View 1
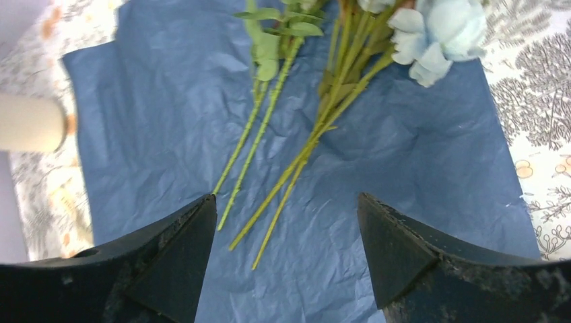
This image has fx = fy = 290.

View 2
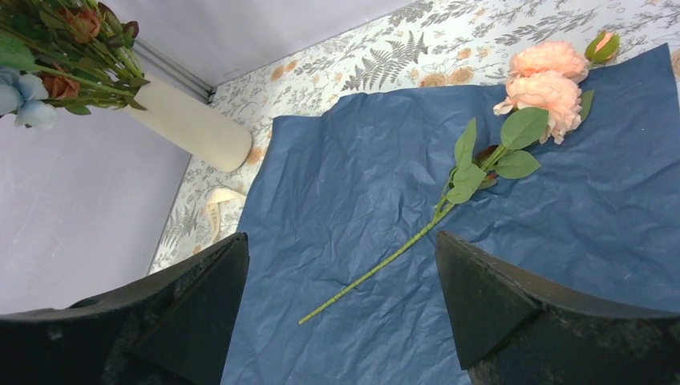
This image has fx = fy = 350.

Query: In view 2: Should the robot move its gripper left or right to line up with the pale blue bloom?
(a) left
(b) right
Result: a
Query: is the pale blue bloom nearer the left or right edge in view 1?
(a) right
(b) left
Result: a
